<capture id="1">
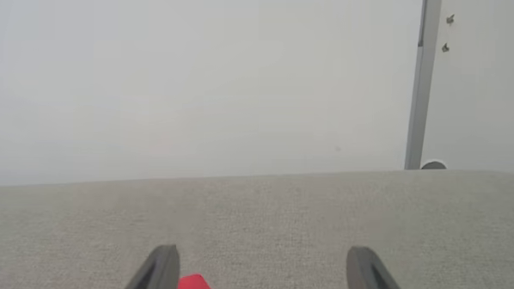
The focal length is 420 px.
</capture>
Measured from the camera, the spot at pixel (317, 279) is 11 inches away.
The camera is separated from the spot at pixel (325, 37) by 22 inches.
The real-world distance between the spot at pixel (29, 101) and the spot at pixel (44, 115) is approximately 1 inch.
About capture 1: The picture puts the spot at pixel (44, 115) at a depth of 24 inches.
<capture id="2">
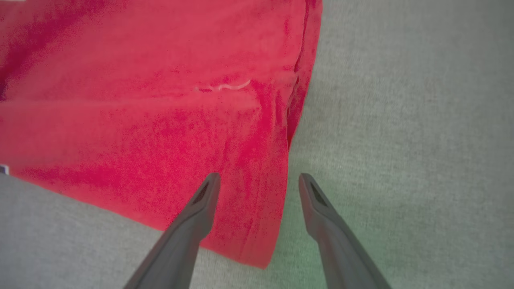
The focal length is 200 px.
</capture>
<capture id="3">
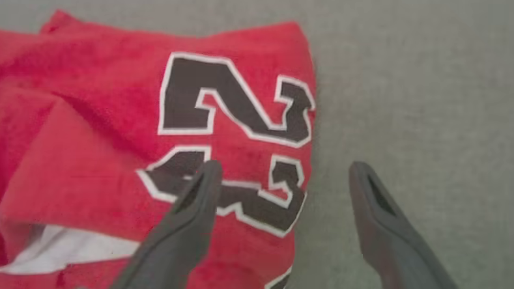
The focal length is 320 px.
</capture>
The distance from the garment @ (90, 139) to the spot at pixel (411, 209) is 6 inches.
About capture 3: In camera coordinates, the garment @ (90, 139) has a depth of 6 inches.
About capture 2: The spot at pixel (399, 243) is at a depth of 5 inches.
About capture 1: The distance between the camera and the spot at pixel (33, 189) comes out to 18 inches.
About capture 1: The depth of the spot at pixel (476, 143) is 24 inches.
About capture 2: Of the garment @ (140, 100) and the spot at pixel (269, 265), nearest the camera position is the spot at pixel (269, 265).
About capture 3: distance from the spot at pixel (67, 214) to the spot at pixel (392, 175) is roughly 6 inches
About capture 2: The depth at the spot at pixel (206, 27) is 6 inches.
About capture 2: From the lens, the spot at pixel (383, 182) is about 5 inches away.
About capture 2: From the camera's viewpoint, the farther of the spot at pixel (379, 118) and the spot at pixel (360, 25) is the spot at pixel (360, 25).
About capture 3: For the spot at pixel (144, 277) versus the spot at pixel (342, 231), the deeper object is the spot at pixel (342, 231).
